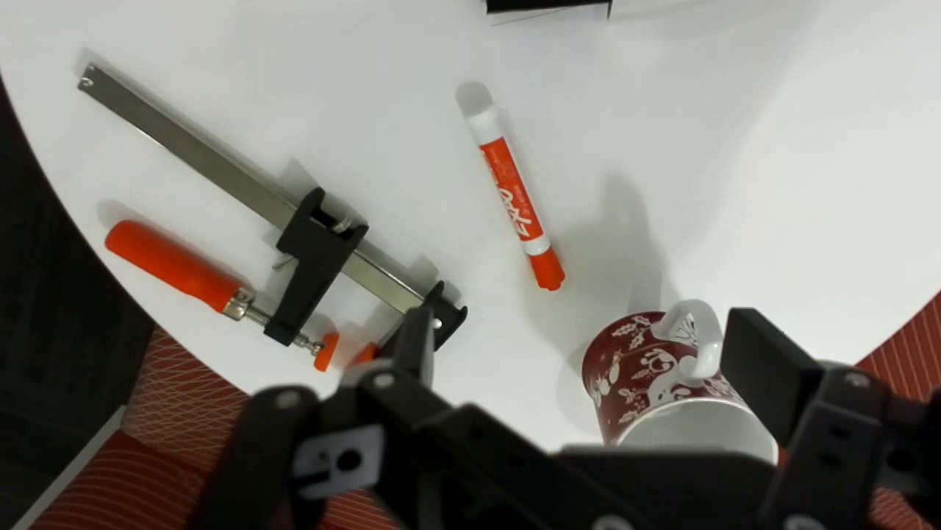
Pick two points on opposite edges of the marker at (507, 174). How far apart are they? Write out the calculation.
Real size ≈ 13.6 cm
Opposite edges: (467, 82), (558, 288)
Size in the image = √((558 - 467)² + (288 - 82)²) = 225 px
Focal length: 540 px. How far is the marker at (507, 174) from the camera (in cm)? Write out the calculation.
Depth = focal length · real size / size in the image = 540 · 13.6 / 225 = 32.6 cm
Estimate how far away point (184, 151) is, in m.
0.312
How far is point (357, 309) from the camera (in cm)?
36.6
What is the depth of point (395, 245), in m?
0.345
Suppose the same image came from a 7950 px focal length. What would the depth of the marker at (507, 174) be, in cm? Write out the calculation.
Depth = focal length · real size / size in the image = 7950 · 13.6 / 225 = 480.5 cm
